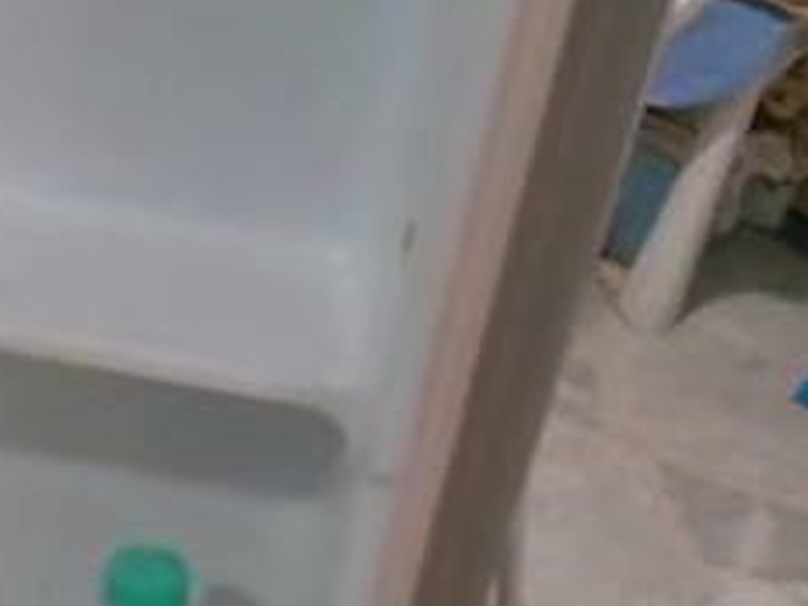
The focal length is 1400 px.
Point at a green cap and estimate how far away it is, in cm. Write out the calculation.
Pixel: (145, 583)
Endpoints: (103, 591), (190, 591)
Span in pixels = 190 - 103 = 87 px
Actual span ≈ 3.1 cm
Distance = focal length * actual span / span in pixels = 1400 * 3.1 / 87 = 49.9 cm
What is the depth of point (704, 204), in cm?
154.8
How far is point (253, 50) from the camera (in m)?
0.400
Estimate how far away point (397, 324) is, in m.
0.376
